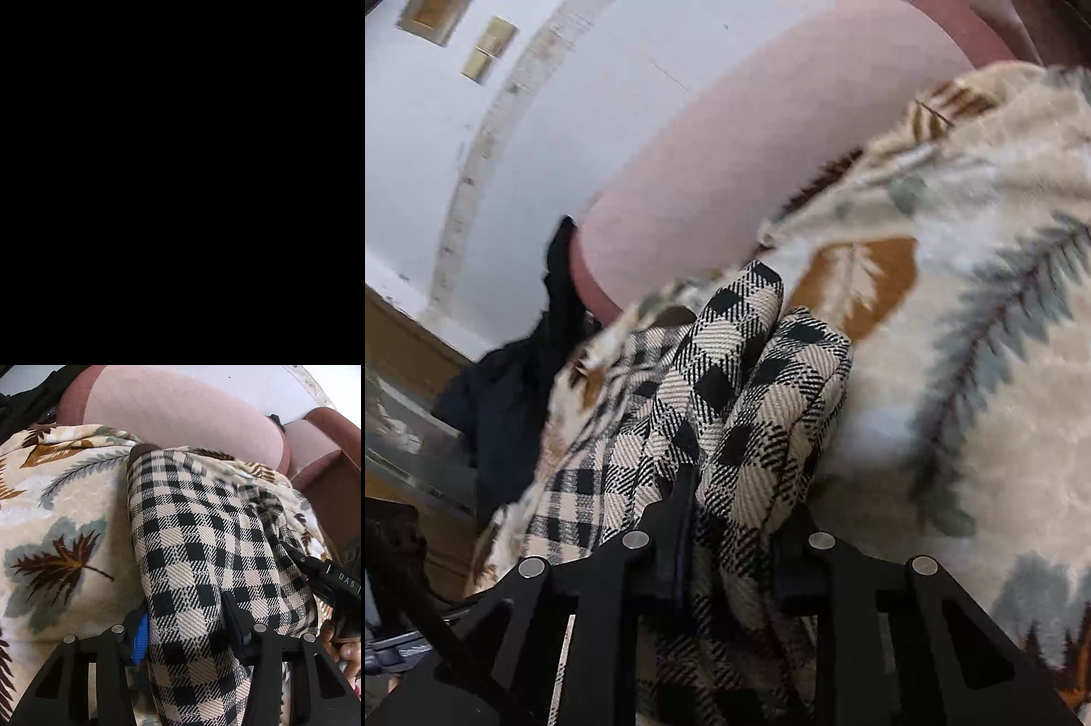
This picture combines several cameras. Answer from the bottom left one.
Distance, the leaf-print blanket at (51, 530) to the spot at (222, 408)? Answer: approx. 49.2 centimeters
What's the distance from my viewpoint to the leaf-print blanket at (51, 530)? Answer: approx. 17.6 centimeters
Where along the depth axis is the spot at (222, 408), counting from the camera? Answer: approx. 35.5 centimeters
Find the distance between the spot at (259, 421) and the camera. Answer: approx. 41.0 centimeters
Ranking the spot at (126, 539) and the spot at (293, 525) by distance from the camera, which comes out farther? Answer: the spot at (293, 525)
